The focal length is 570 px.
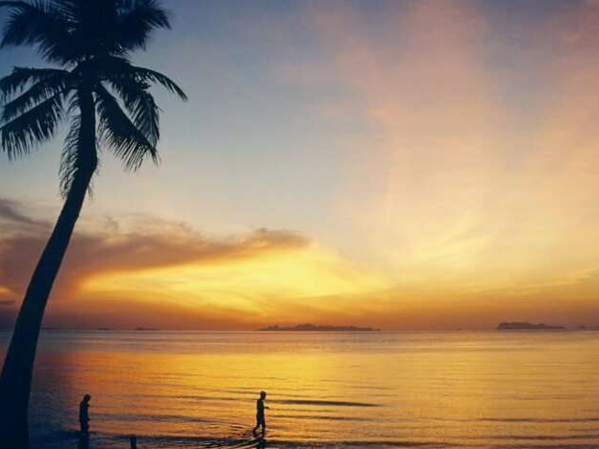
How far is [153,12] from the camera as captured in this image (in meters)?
19.4

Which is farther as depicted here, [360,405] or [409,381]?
[409,381]

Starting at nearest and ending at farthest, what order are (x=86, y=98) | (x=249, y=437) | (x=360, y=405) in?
(x=86, y=98) → (x=249, y=437) → (x=360, y=405)

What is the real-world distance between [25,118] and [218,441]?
17440 mm

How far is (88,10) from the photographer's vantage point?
18384 mm

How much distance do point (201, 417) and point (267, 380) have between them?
92.0ft

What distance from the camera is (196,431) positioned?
30.4 meters

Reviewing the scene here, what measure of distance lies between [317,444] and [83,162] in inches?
689

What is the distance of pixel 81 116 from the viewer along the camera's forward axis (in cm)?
1807

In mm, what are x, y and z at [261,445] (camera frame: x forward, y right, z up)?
(26375, -1799, -10324)

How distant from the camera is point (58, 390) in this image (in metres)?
48.3

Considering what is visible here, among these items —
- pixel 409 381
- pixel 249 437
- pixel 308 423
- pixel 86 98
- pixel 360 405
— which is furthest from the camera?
pixel 409 381

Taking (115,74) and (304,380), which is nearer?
(115,74)

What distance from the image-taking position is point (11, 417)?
1549 cm

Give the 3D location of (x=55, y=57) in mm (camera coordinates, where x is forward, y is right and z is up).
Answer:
(18471, -8041, 5505)

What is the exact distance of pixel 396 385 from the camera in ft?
190

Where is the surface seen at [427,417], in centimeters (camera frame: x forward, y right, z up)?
(3670, 825, -1248)

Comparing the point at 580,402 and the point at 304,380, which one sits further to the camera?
the point at 304,380

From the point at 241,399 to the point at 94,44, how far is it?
33.1 m

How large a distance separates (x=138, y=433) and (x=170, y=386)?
974 inches

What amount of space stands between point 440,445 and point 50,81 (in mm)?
23819

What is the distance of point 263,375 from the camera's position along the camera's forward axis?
68988 mm

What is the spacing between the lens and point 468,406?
4181cm
